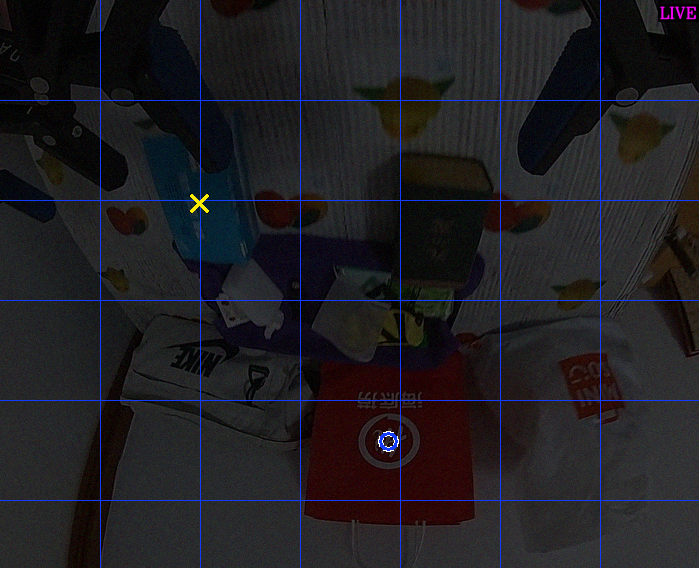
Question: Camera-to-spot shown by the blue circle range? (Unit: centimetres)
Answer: 45.1

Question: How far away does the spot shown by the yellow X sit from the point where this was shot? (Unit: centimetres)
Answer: 30.9

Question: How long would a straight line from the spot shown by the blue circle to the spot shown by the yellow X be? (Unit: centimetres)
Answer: 38.4

